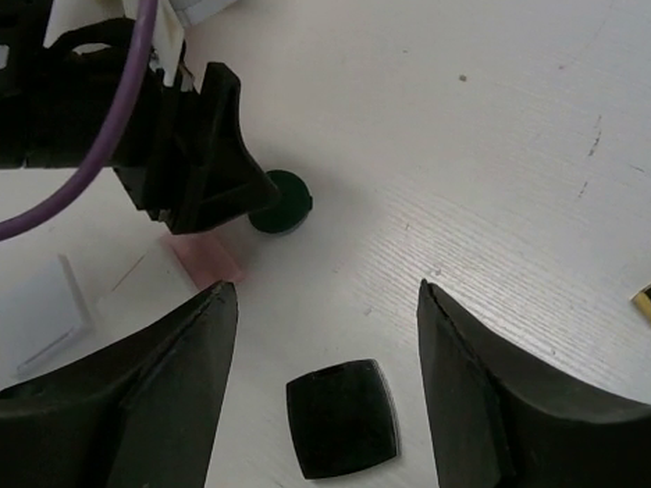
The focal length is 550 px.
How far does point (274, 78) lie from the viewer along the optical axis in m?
0.473

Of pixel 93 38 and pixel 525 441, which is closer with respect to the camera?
pixel 525 441

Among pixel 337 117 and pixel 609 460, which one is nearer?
pixel 609 460

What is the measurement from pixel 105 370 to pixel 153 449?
1.5 centimetres

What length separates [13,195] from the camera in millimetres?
519

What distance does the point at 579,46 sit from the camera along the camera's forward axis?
400mm

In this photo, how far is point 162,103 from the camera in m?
0.278

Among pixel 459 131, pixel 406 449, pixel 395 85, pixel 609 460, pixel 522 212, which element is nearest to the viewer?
pixel 609 460

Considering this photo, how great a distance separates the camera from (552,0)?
1.372ft

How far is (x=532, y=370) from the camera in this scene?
0.086m

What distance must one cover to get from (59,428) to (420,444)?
321 millimetres

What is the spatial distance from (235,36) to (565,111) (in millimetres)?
297

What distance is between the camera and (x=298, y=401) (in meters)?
0.361

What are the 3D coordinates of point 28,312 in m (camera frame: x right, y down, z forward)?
(-0.244, 0.056, 0.457)

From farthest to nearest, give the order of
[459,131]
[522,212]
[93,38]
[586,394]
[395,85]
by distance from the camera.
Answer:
[395,85] → [459,131] → [522,212] → [93,38] → [586,394]

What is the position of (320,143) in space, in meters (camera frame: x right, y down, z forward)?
(-0.004, -0.081, 0.439)

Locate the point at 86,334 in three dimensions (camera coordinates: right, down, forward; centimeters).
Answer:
(-19.1, 7.2, 44.5)

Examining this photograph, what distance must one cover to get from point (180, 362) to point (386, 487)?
287mm

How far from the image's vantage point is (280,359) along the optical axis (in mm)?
393

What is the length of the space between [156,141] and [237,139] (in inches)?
1.80

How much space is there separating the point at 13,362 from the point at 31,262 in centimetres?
8.9

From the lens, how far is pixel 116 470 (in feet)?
0.244
